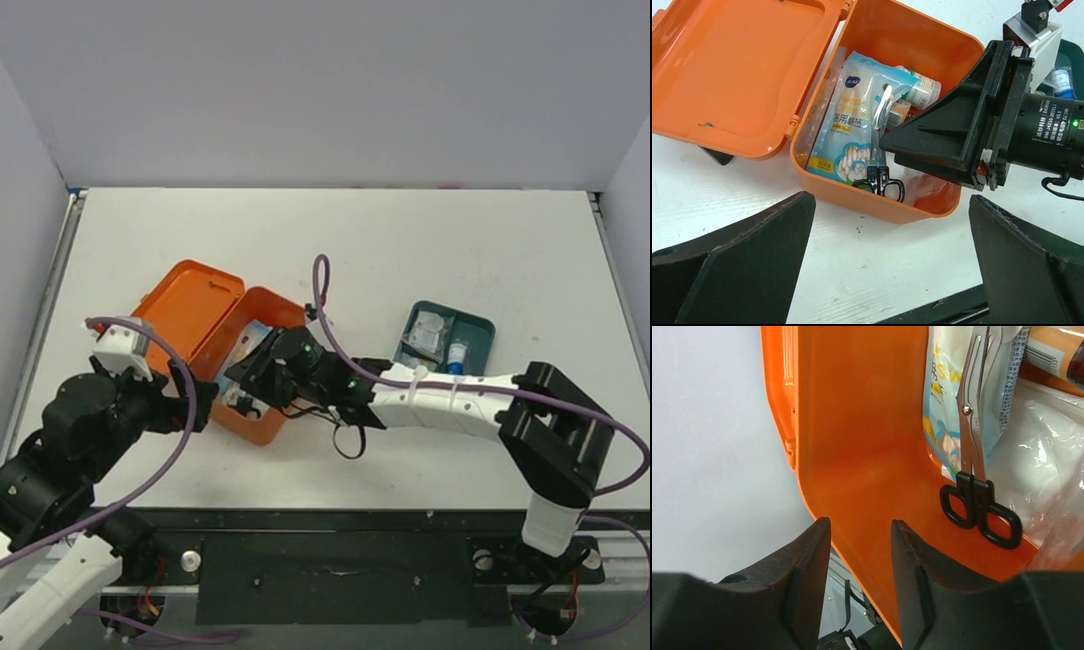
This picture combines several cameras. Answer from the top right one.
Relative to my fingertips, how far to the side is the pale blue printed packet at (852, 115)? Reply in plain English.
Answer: Roughly 5.3 centimeters left for the pale blue printed packet at (852, 115).
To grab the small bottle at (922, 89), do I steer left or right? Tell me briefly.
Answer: Right, as far as I can tell.
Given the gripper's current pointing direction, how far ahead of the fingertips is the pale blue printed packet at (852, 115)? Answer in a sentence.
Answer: I'd say 18.1 centimeters.
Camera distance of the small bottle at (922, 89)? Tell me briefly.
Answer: About 39.0 centimeters from the camera.
